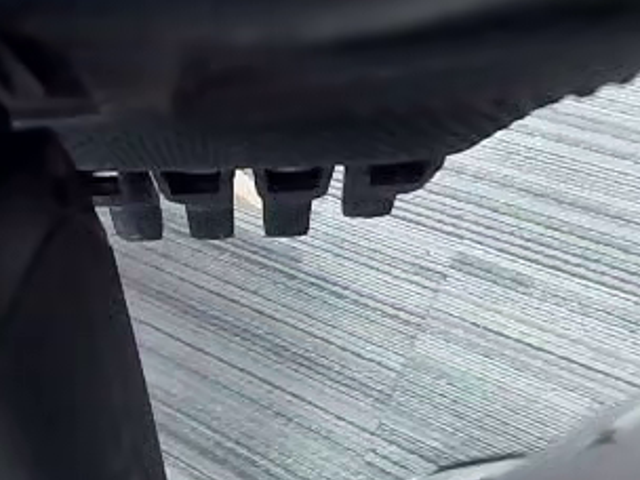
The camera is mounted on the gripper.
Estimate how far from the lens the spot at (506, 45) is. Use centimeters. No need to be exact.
6 centimeters.
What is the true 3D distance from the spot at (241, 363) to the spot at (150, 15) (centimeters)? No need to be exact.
63 centimeters.
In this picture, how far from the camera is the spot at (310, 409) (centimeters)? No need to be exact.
63 centimeters.
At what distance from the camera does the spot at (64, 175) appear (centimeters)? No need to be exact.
6 centimeters.
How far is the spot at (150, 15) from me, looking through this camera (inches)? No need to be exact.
2 inches.
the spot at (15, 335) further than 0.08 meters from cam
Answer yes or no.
No.
